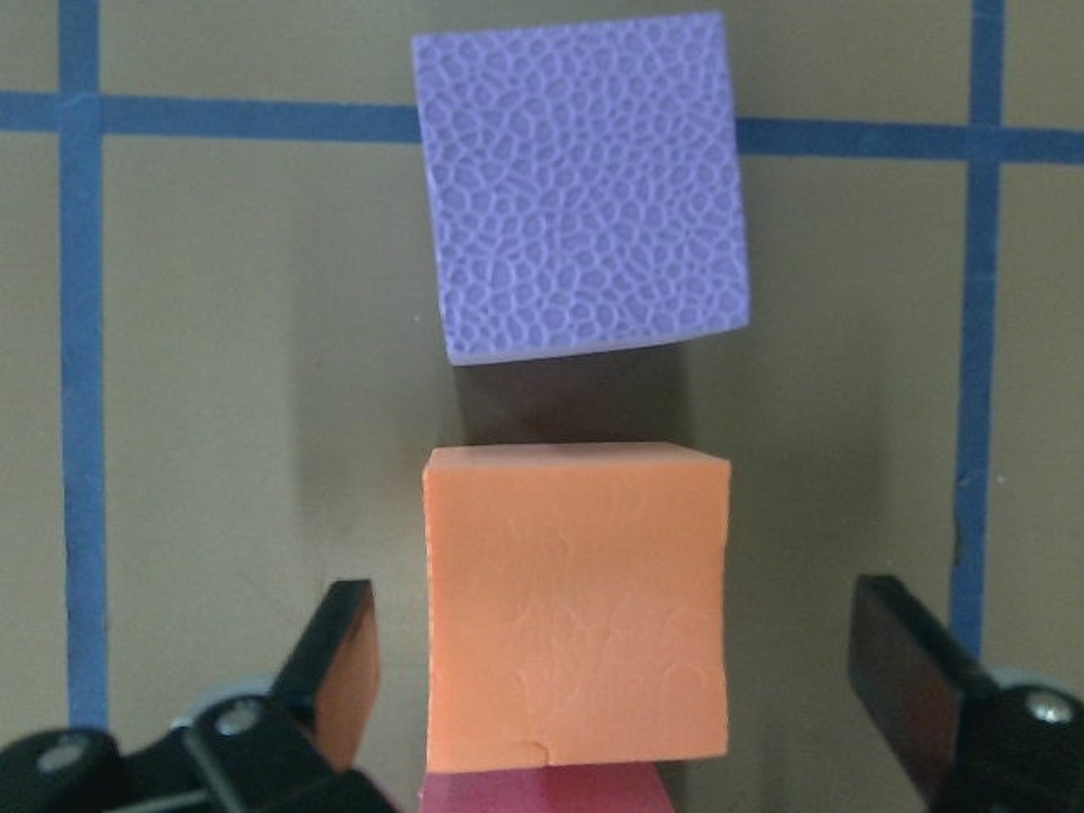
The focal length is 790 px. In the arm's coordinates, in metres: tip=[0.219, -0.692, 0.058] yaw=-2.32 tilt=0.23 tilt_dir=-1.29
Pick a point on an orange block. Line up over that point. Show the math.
Orange block: pixel (578, 554)
Where the gripper would land: (612, 596)
Gap right in the picture ≈ -0.007 m
Gap up in the picture ≈ 0.009 m
Picture right, in the arm's axes = (cos(yaw), sin(yaw)) = (cos(-2.32), sin(-2.32)) = (-0.681, -0.732)
Picture up, in the arm's axes = (-sin(yaw), cos(yaw)) = (0.732, -0.681)
Move = gap right * picture right + gap up * picture up = -0.007 * (-0.681, -0.732) + 0.009 * (0.732, -0.681) = (0.011, -0.001) m
New position = tip + move = (0.219, -0.692) + (0.011, -0.001) = (0.230, -0.693) m
Length of the move = sqrt(0.011^2 + (-0.001)^2) = 0.011 m
Already lined up (within 0.02 m)? 0.011 < 0.02, so yes
